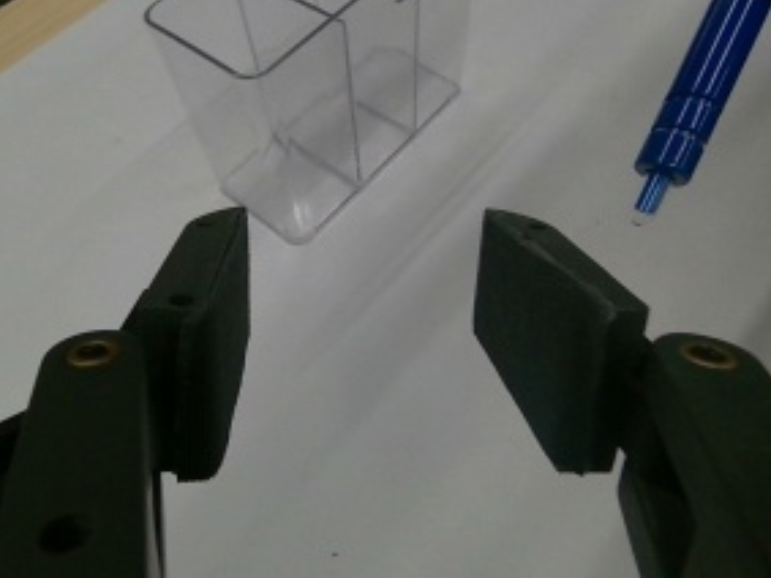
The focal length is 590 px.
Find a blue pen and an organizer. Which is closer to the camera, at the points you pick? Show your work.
Blue pen: at (715, 55), depth: about 12.8 cm
Organizer: at (322, 83), depth: about 21.3 cm
Comparison: 12.8 < 21.3
Answer: blue pen
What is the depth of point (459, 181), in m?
0.28
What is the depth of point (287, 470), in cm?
22.4
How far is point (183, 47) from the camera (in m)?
0.20
